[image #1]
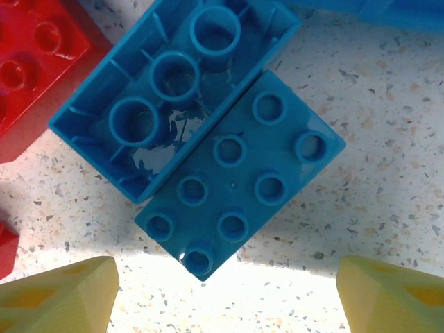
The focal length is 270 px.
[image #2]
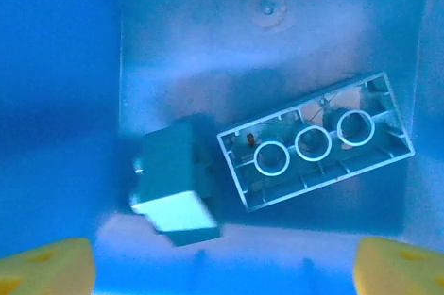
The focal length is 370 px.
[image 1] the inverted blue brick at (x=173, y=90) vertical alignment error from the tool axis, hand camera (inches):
up by 2
